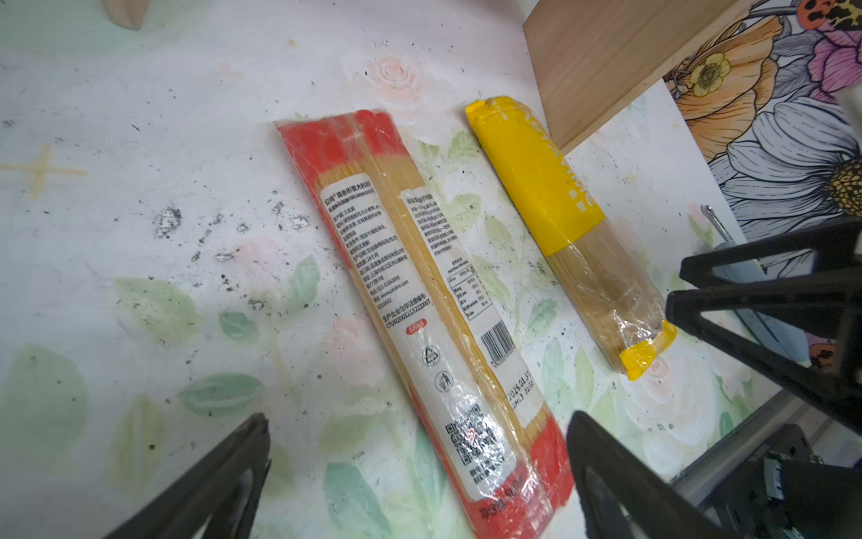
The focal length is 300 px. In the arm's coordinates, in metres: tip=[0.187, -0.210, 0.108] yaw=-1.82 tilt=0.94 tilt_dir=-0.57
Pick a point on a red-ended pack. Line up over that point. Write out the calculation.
Red-ended pack: at (420, 288)
Going straight down, the gripper lands at: (350, 419)
Gap right in the picture: about 0.030 m
Gap up in the picture: about 0.069 m
Picture right, in the arm's axes = (cos(yaw), sin(yaw)) = (cos(-1.82), sin(-1.82)) = (-0.247, -0.969)
Picture up, in the arm's axes = (-sin(yaw), cos(yaw)) = (0.969, -0.247)
Move = gap right * picture right + gap up * picture up = 0.030 * (-0.247, -0.969) + 0.069 * (0.969, -0.247) = (0.059, -0.046) m
Goal = tip + move = (0.187, -0.210) + (0.059, -0.046) = (0.246, -0.256) m
Length of the move = sqrt(0.059^2 + (-0.046)^2) = 0.075 m
Lined up to begin with (within 0.02 m)? 0.075 >= 0.02, so no
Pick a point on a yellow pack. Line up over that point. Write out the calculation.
Yellow pack: at (551, 196)
Going straight down, the gripper lands at: (350, 419)
Gap right in the picture: about 0.159 m
Gap up in the picture: about 0.167 m
Picture right, in the arm's axes = (cos(yaw), sin(yaw)) = (cos(-1.82), sin(-1.82)) = (-0.247, -0.969)
Picture up, in the arm's axes = (-sin(yaw), cos(yaw)) = (0.969, -0.247)
Move = gap right * picture right + gap up * picture up = 0.159 * (-0.247, -0.969) + 0.167 * (0.969, -0.247) = (0.123, -0.195) m
Goal = tip + move = (0.187, -0.210) + (0.123, -0.195) = (0.310, -0.405) m
Length of the move = sqrt(0.123^2 + (-0.195)^2) = 0.231 m
Lined up to begin with (within 0.02 m)? 0.231 >= 0.02, so no
